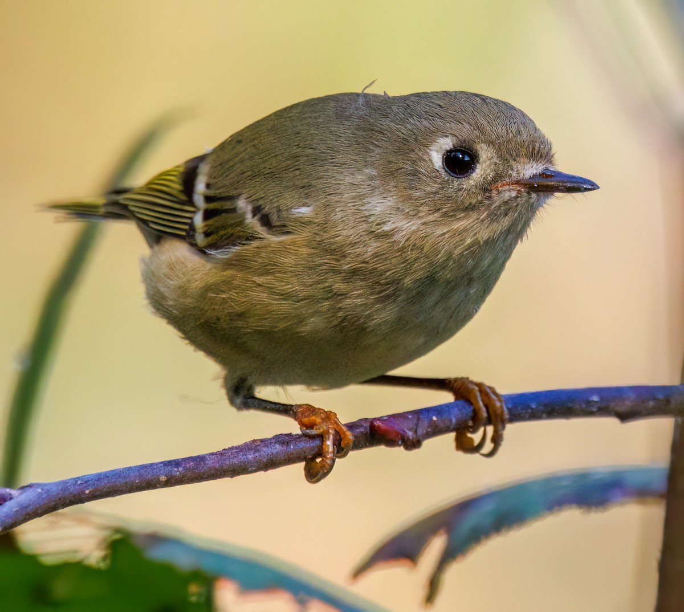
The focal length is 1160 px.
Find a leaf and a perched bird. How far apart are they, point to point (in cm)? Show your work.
Leaf: at (515, 512), depth: about 13.9 cm
Perched bird: at (341, 243), depth: about 15.4 cm
Offset in the image plane: about 3.9 cm
Depth offset = 15.4 - 13.9 = 1.5 cm
Straight-line distance = sqrt(offset in the image plane^2 + depth offset^2) = sqrt(3.9^2 + 1.5^2) = 4.2 cm
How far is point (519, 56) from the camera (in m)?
0.167
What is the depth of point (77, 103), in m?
0.192
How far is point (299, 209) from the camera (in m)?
0.160
